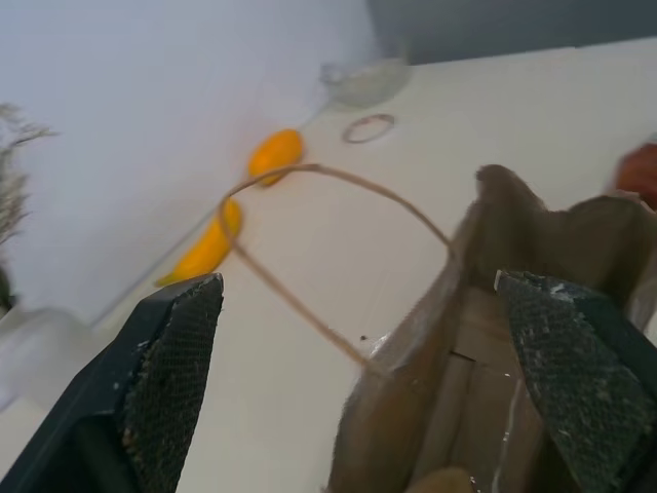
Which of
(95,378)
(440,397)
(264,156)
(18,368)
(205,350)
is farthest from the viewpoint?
(264,156)

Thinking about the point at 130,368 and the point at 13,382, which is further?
the point at 13,382

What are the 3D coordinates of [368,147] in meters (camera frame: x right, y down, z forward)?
(0.057, -0.152, 0.634)

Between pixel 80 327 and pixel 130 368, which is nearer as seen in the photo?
pixel 130 368

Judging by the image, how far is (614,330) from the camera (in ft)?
0.223

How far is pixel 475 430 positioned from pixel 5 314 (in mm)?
400

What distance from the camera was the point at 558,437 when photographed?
0.252 ft

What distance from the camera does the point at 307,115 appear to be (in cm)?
80.3

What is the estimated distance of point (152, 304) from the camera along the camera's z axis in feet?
0.254

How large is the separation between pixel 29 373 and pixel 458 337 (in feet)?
1.242

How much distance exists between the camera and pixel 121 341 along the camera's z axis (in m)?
0.068

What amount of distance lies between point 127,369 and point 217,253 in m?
0.493

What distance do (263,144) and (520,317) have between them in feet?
2.077

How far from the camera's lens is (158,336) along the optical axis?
68 mm

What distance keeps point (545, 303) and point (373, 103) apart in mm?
720

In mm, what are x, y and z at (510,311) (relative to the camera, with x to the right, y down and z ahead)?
(43, 16, 99)

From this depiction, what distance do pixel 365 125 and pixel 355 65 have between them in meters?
0.256

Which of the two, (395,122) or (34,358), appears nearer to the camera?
(34,358)

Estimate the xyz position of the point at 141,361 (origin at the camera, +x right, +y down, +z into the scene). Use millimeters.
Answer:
(-30, 18, 63)

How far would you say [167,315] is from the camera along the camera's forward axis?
0.073m

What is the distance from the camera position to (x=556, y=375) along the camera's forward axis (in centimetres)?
7.8

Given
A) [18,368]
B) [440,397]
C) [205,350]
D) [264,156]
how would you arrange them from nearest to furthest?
[205,350]
[440,397]
[18,368]
[264,156]

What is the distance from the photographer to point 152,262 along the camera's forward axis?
2.019 ft
